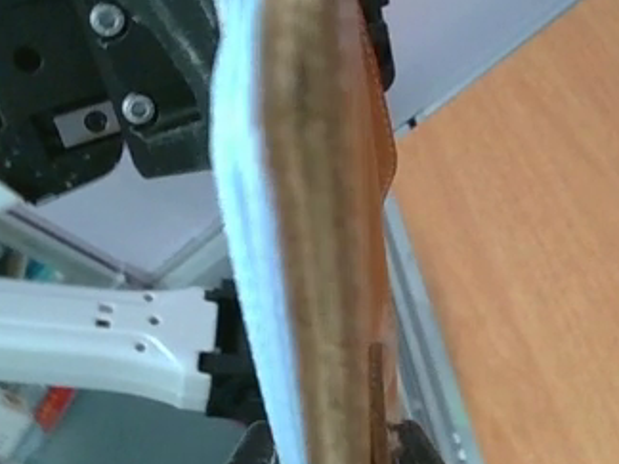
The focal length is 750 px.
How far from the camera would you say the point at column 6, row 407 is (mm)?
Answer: Maybe 866 mm.
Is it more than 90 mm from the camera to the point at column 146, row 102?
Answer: Yes
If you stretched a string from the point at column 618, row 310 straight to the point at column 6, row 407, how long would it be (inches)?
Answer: Best guess: 27.0 in.
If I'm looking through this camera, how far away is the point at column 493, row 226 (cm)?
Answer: The point at column 493, row 226 sits about 55.9 cm away.
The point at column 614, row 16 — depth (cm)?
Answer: 57.4 cm.
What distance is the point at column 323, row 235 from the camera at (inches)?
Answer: Close to 2.5 in.
